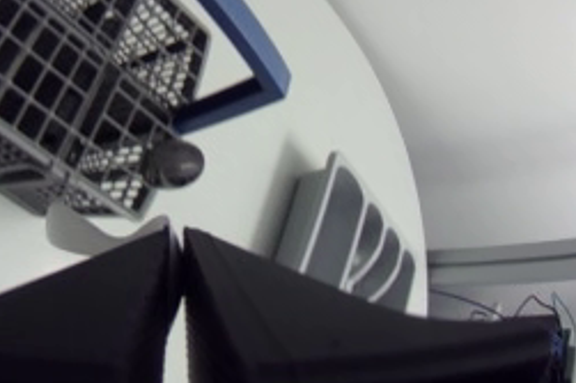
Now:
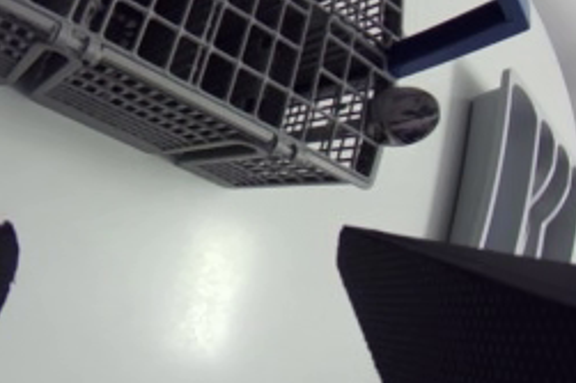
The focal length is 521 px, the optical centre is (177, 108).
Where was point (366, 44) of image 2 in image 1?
[153, 101]
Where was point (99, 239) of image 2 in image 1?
out of view
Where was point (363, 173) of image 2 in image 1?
[134, 208]
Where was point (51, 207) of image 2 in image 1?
out of view
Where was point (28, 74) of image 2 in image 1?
out of view
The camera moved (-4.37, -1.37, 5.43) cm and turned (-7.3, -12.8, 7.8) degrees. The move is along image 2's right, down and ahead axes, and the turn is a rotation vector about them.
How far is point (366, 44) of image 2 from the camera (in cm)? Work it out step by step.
Match in image 1: (153, 101)
Lens distortion: too large to triangulate
Estimated depth ≈ 25.4 cm
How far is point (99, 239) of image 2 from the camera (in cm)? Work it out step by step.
Match in image 1: out of view, so can't triangulate
Estimated depth ≈ 29.5 cm
